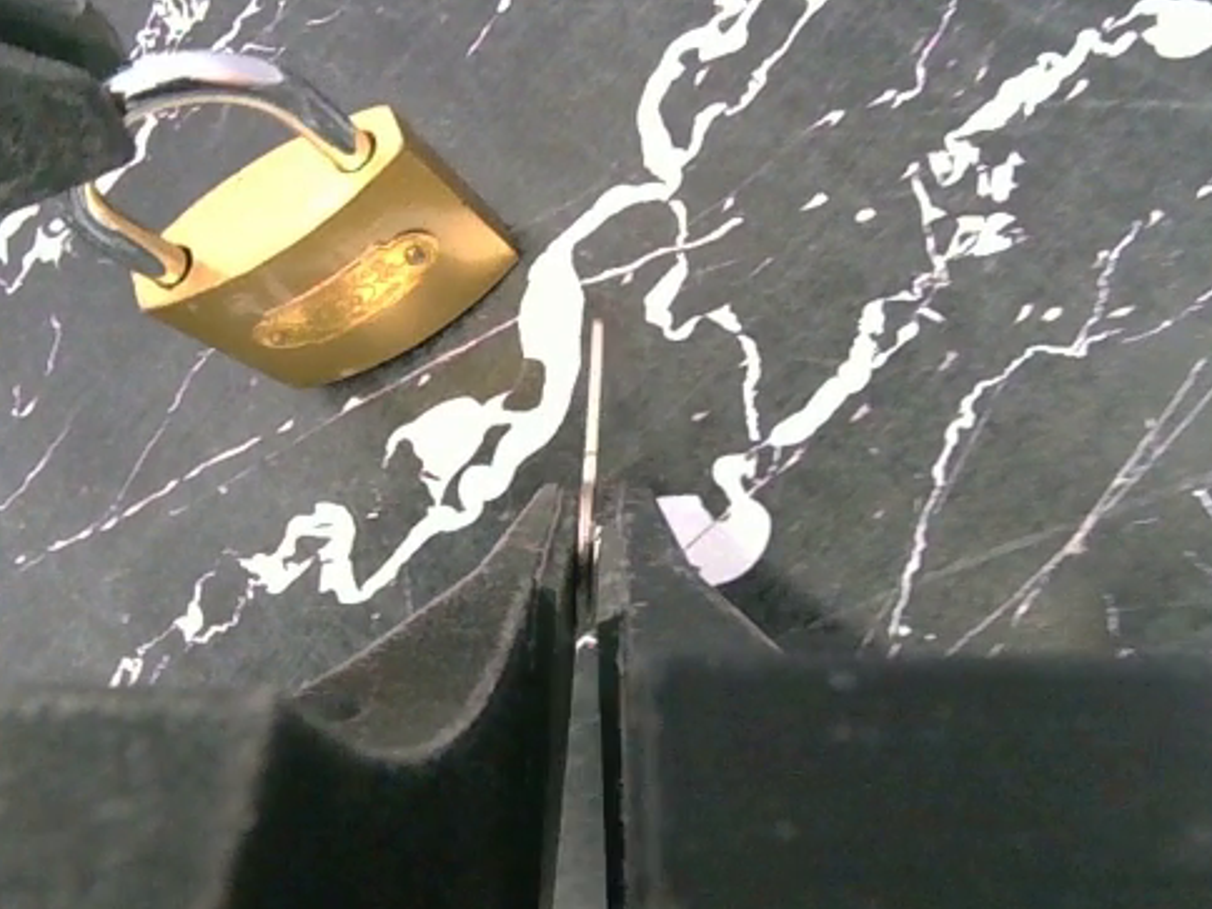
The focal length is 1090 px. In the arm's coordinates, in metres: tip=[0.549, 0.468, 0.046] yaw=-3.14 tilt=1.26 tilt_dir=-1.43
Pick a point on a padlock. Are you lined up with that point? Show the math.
Padlock: at (321, 264)
Spot straight below the gripper: (643, 534)
Offset right in the picture ≈ -0.038 m
Offset up in the picture ≈ 0.038 m
Picture right, in the arm's axes = (cos(yaw), sin(yaw)) = (cos(-3.14), sin(-3.14)) = (-1.000, -0.002)
Picture up, in the arm's axes = (-sin(yaw), cos(yaw)) = (0.002, -1.000)
Move = offset right · picture right + offset up · picture up = -0.038 · (-1.000, -0.002) + 0.038 · (0.002, -1.000) = (0.038, -0.038) m
New position = tip + move = (0.549, 0.468) + (0.038, -0.038) = (0.587, 0.430) m
Length of the move = √(0.038² + (-0.038)²) = 0.054 m
Lined up (within 0.02 m)? 0.054 ≥ 0.02, so no
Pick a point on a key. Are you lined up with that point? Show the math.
Key: at (592, 409)
Spot straight below the gripper: (643, 534)
Offset right in the picture ≈ -0.008 m
Offset up in the picture ≈ 0.021 m
Picture right, in the arm's axes = (cos(yaw), sin(yaw)) = (cos(-3.14), sin(-3.14)) = (-1.000, -0.002)
Picture up, in the arm's axes = (-sin(yaw), cos(yaw)) = (0.002, -1.000)
Move = offset right · picture right + offset up · picture up = -0.008 · (-1.000, -0.002) + 0.021 · (0.002, -1.000) = (0.008, -0.021) m
New position = tip + move = (0.549, 0.468) + (0.008, -0.021) = (0.557, 0.447) m
Length of the move = √(0.008² + (-0.021)²) = 0.022 m
Lined up (within 0.02 m)? 0.022 ≥ 0.02, so no
